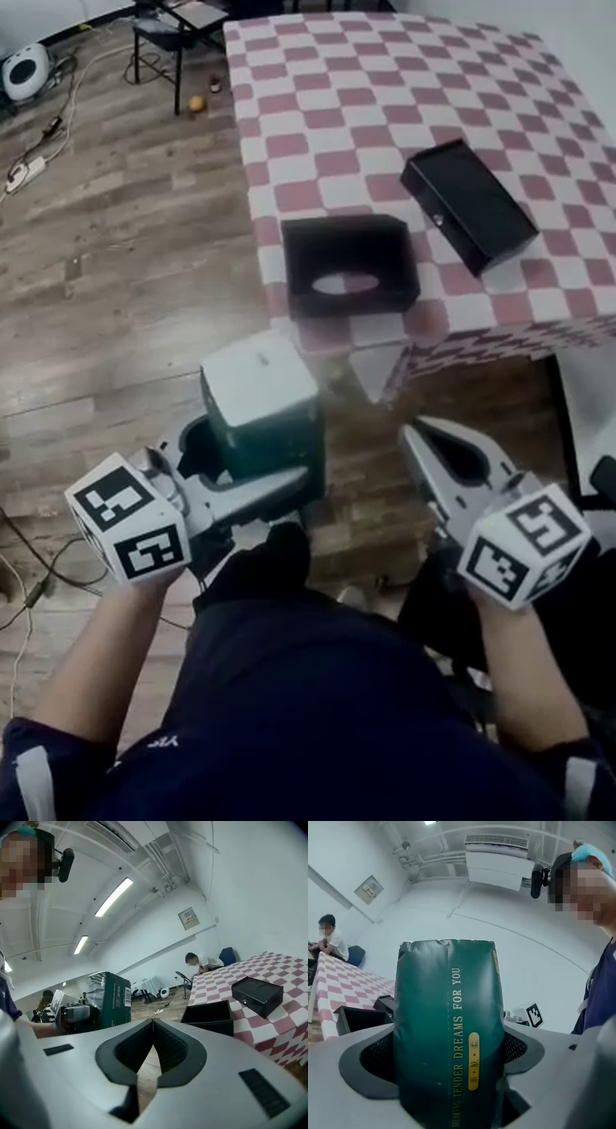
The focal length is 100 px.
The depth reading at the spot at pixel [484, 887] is 5ft.
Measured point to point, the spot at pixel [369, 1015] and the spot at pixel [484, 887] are 8ft apart.
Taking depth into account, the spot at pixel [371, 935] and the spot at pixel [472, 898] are 8ft apart.
